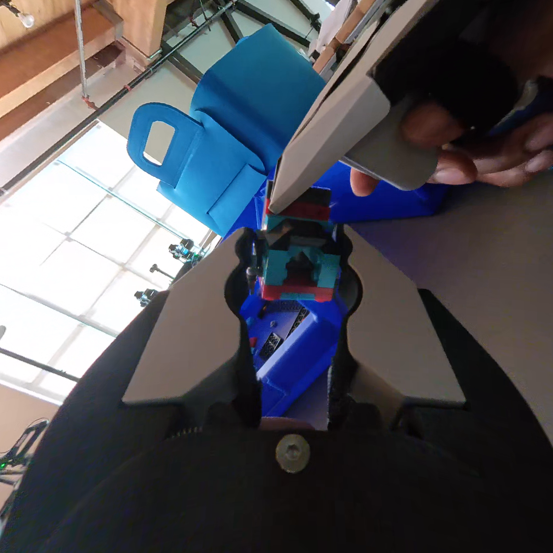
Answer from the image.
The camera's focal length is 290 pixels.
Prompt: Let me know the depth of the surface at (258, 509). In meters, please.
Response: 0.05 m

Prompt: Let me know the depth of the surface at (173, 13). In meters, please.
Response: 4.50 m

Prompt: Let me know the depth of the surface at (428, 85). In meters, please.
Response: 0.10 m

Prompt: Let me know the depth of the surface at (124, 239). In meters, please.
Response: 3.88 m

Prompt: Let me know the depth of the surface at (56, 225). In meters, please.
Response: 3.56 m

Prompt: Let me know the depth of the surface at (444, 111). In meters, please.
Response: 0.10 m

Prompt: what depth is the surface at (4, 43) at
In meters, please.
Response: 2.93 m

